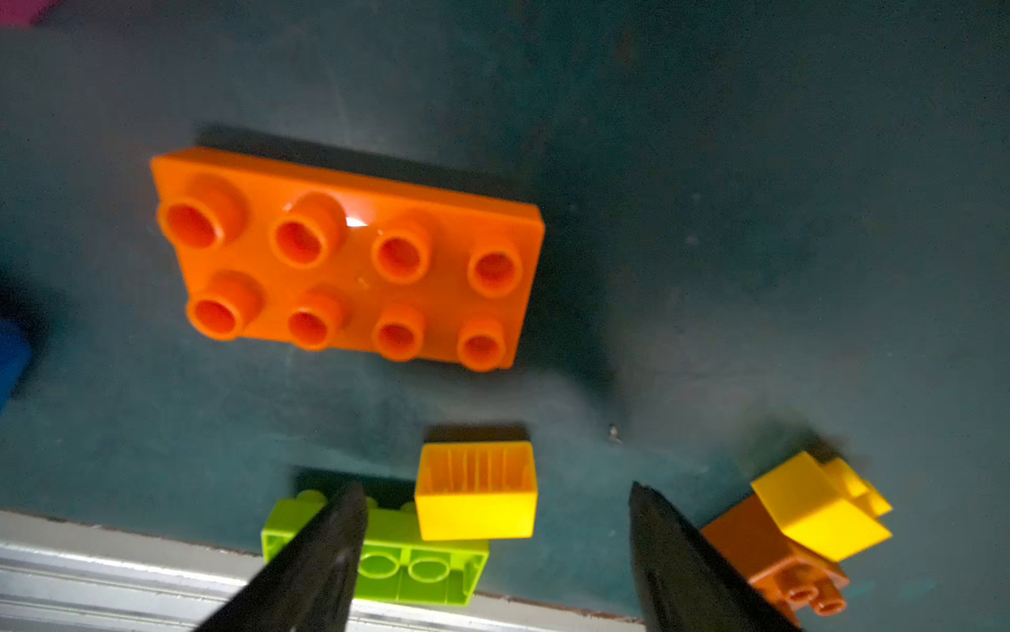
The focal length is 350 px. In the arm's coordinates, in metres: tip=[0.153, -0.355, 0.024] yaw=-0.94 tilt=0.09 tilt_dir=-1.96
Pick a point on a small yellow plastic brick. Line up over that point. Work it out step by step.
Small yellow plastic brick: at (475, 495)
Spot straight below the gripper: (500, 506)
Offset right in the picture ≈ -0.006 m
Offset up in the picture ≈ 0.011 m
Picture right, in the arm's axes = (cos(yaw), sin(yaw)) = (cos(-0.94), sin(-0.94)) = (0.590, -0.808)
Picture up, in the arm's axes = (-sin(yaw), cos(yaw)) = (0.808, 0.590)
Move = offset right · picture right + offset up · picture up = -0.006 · (0.590, -0.808) + 0.011 · (0.808, 0.590) = (0.005, 0.011) m
Target = tip + move = (0.153, -0.355) + (0.005, 0.011) = (0.158, -0.344) m
Distance to move = √(0.005² + 0.011²) = 0.012 m
Lined up to begin with (within 0.02 m)? 0.012 < 0.02, so yes
